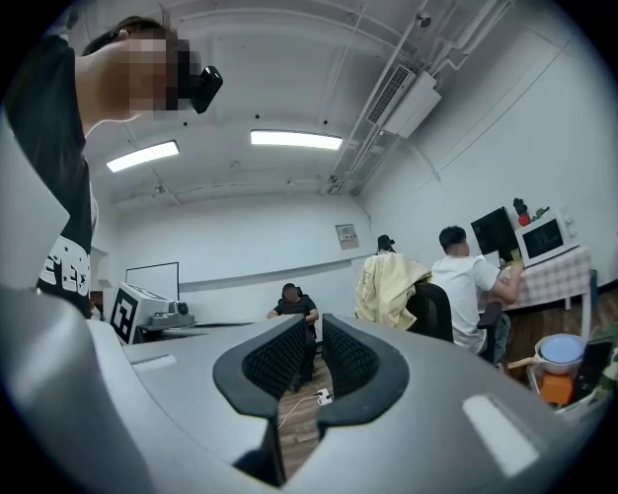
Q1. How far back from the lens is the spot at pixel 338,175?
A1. 294 cm

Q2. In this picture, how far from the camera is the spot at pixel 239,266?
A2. 244 cm

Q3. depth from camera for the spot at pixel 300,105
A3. 163 cm

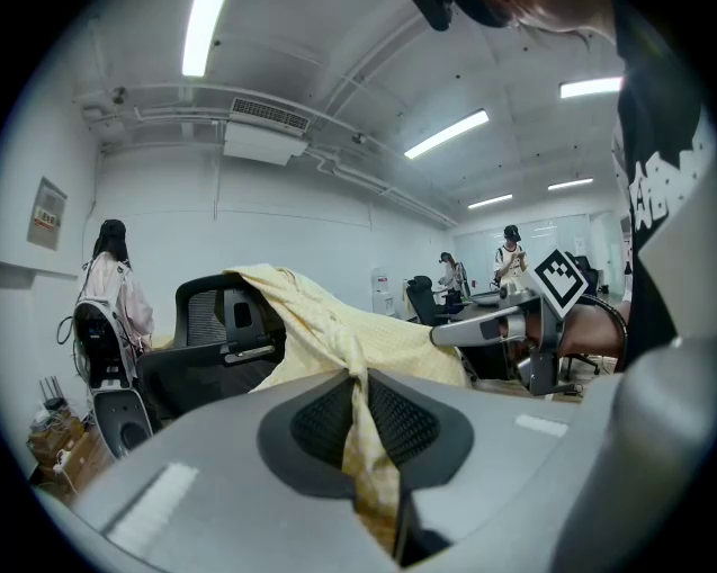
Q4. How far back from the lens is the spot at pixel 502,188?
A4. 382 cm

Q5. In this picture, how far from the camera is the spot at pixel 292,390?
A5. 8 cm

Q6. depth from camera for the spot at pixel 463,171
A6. 352 cm

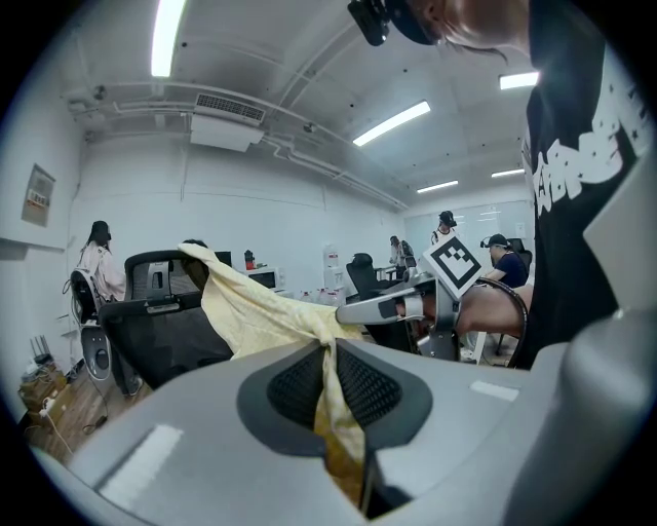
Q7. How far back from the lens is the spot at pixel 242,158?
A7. 212 cm

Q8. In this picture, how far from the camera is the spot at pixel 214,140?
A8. 155 cm

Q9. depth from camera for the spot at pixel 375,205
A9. 476 cm

